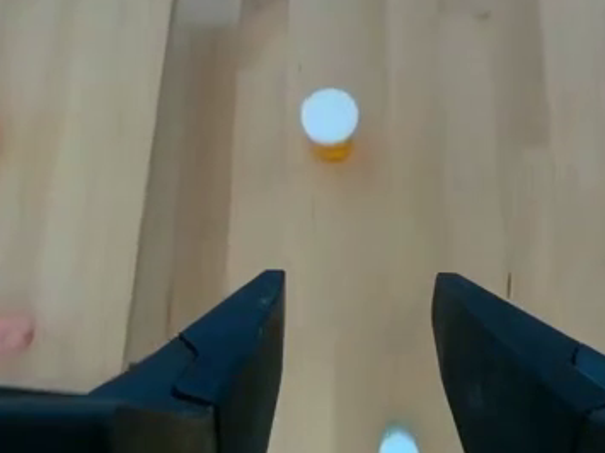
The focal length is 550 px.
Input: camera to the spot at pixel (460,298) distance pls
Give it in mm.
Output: 91
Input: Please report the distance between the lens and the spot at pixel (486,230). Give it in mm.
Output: 467
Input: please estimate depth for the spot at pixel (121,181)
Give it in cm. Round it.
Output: 35
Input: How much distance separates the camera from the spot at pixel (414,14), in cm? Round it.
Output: 51
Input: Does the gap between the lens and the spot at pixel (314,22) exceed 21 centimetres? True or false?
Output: true
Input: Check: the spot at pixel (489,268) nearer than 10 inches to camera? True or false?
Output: false
